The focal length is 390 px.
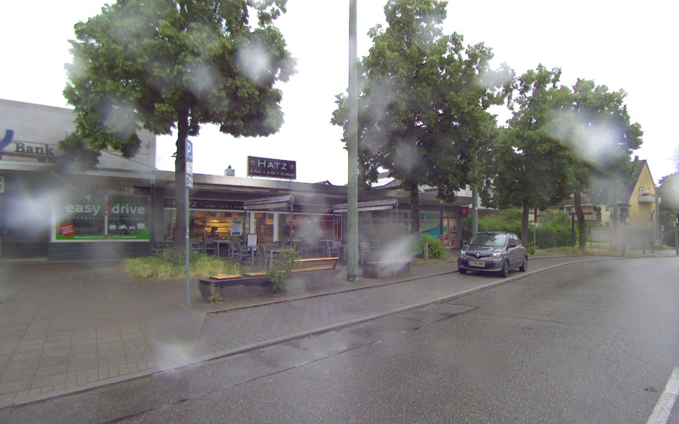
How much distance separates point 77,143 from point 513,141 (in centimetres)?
2167

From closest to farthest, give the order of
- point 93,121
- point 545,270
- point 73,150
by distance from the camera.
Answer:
point 93,121
point 73,150
point 545,270

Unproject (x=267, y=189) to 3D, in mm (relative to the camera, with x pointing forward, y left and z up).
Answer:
(21034, 3965, 1159)

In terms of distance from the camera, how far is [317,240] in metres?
23.2

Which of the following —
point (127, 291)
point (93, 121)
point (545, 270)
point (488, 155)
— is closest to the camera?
point (127, 291)

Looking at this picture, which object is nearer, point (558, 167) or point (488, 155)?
point (558, 167)

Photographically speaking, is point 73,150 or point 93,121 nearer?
point 93,121

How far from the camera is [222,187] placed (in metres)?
19.7

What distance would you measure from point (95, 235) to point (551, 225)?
3553 cm

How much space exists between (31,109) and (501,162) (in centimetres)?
2421

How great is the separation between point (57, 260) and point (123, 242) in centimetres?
297

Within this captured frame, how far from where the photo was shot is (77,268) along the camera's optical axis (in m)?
12.6

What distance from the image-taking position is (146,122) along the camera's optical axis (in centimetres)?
1140

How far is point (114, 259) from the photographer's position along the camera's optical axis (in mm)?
15796

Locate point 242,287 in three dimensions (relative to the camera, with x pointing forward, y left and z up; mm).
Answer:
(8422, 2150, -1597)

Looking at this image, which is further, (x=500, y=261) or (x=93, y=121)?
(x=500, y=261)

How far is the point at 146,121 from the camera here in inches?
444

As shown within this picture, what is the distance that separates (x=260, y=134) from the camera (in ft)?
44.3

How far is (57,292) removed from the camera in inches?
329

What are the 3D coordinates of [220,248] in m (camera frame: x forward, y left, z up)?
(19.99, 6.22, -1.84)

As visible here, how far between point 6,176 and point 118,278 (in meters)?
9.15

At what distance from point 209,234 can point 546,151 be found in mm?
20628

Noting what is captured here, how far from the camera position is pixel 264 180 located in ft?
65.4
